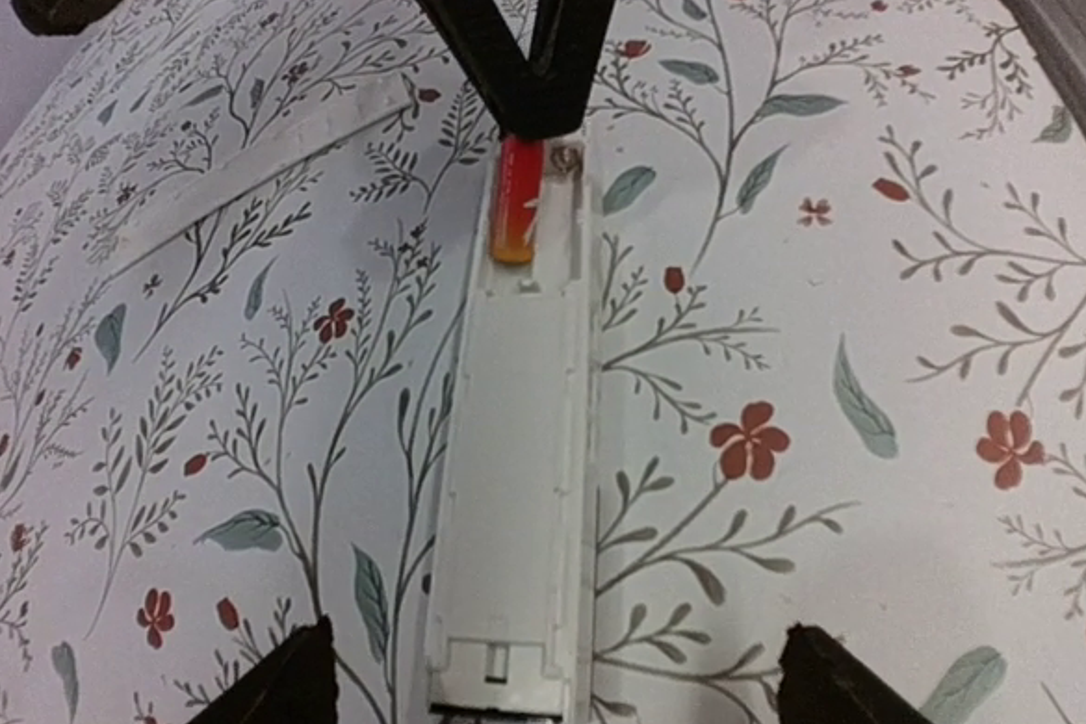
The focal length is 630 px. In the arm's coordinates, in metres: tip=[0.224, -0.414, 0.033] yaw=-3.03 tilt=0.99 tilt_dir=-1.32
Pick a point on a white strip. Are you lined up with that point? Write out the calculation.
White strip: pixel (381, 99)
Where the gripper would land, going straight down: (567, 665)
Offset right in the image ≈ -0.077 m
Offset up in the image ≈ 0.199 m
Image right, in the arm's axes = (cos(yaw), sin(yaw)) = (cos(-3.03), sin(-3.03)) = (-0.994, -0.111)
Image up, in the arm's axes = (-sin(yaw), cos(yaw)) = (0.111, -0.994)
Move = offset right · image right + offset up · image up = -0.077 · (-0.994, -0.111) + 0.199 · (0.111, -0.994) = (0.099, -0.189) m
New position = tip + move = (0.224, -0.414) + (0.099, -0.189) = (0.323, -0.603) m
Distance to move = √(0.099² + (-0.189)²) = 0.213 m
Lined up (within 0.02 m)? 0.213 ≥ 0.02, so no
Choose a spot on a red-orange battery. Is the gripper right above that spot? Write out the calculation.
Red-orange battery: pixel (520, 164)
Where the gripper would land, going straight down: (567, 665)
Offset right in the image ≈ -0.007 m
Offset up in the image ≈ 0.105 m
Image right, in the arm's axes = (cos(yaw), sin(yaw)) = (cos(-3.03), sin(-3.03)) = (-0.994, -0.111)
Image up, in the arm's axes = (-sin(yaw), cos(yaw)) = (0.111, -0.994)
Move = offset right · image right + offset up · image up = -0.007 · (-0.994, -0.111) + 0.105 · (0.111, -0.994) = (0.019, -0.104) m
New position = tip + move = (0.224, -0.414) + (0.019, -0.104) = (0.243, -0.518) m
Distance to move = √(0.019² + (-0.104)²) = 0.106 m
Lined up (within 0.02 m)? 0.106 ≥ 0.02, so no
